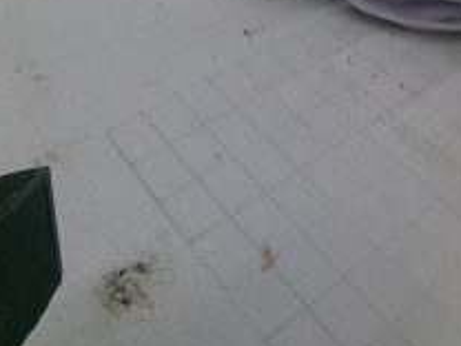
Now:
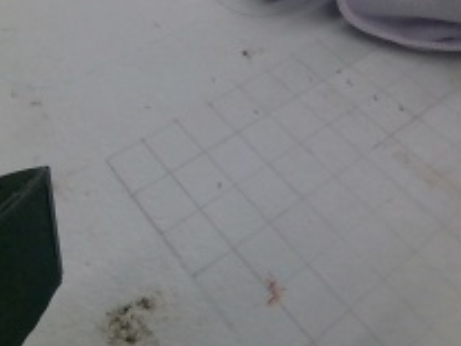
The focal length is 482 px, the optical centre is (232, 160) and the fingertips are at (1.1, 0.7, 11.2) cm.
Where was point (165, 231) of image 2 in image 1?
[162, 200]
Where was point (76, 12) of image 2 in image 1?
out of view
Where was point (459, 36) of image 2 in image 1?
[460, 16]
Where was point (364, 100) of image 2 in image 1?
[364, 78]
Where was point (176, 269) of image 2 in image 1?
[172, 235]
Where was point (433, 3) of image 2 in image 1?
out of view
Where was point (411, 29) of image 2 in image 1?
[411, 10]
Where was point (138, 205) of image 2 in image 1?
[136, 174]
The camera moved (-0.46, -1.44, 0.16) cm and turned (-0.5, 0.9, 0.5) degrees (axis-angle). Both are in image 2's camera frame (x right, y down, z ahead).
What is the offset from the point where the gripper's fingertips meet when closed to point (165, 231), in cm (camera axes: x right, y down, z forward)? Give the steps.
In image 1: (162, 200)
Lens distortion: small
With the camera's turn undone = (162, 200) rotated by (0.5, -0.9, -0.5) degrees = (155, 197)
Shift in y = 197 - 231 = -34 px
Pixels from centre = 197 - 160 = 37 px
Depth = (focal length * move down - pixels from centre * move ahead) / shift = (482 * (-1.44) - 37 * 0.16) / (-34) = (-694.08 - 5.92) / (-34) = -700 / (-34) = 20.6 cm
Right of the camera = (x - centre x) * depth / focal length = (165 - 232) * 20.6 / 482 = -2.9 cm
Down from the camera = (y - centre y) * depth / focal length = (231 - 160) * 20.6 / 482 = 3.0 cm
Offset = (right, down, depth) - fingertips = (-2.9, 3.0, 20.6) - (1.1, 0.7, 11.2) = (-4.0, 2.3, 9.4) cm
Between the fingers? no
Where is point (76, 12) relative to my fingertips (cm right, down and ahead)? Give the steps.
In image 1: out of view, so can't triangulate
Depth by eye: about 28.7 cm
Right of the camera = (x - centre x) * depth / focal length = (76 - 232) * 28.7 / 482 = -9.3 cm
Down from the camera = (y - centre y) * depth / focal length = (12 - 160) * 28.7 / 482 = -8.8 cm
Offset = (right, down, depth) - fingertips = (-9.3, -8.8, 28.7) - (1.1, 0.7, 11.2) = (-10.4, -9.5, 17.5) cm
Between the fingers? no
